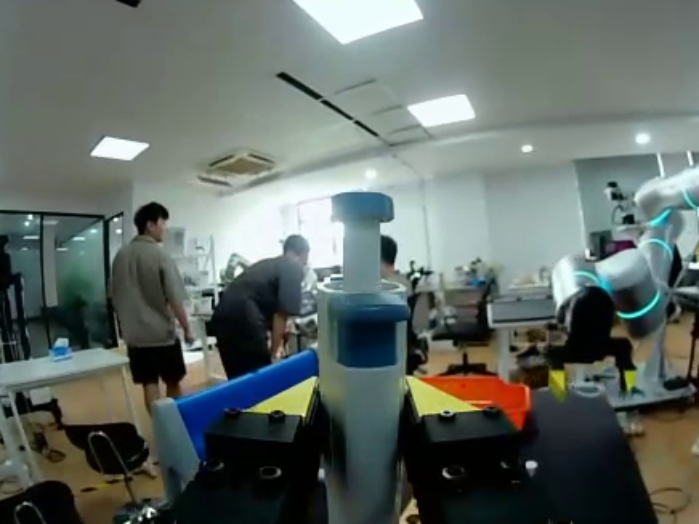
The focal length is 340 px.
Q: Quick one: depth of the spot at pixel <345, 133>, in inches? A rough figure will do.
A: 146 inches or so.
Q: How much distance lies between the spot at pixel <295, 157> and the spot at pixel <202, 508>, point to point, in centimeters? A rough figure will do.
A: Around 463 centimeters.
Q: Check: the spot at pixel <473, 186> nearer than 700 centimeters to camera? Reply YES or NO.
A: YES
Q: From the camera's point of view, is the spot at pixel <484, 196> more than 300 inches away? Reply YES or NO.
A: NO
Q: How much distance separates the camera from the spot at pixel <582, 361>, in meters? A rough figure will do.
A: It's roughly 0.39 meters from the lens.
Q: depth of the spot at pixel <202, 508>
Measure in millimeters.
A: 51 millimeters.
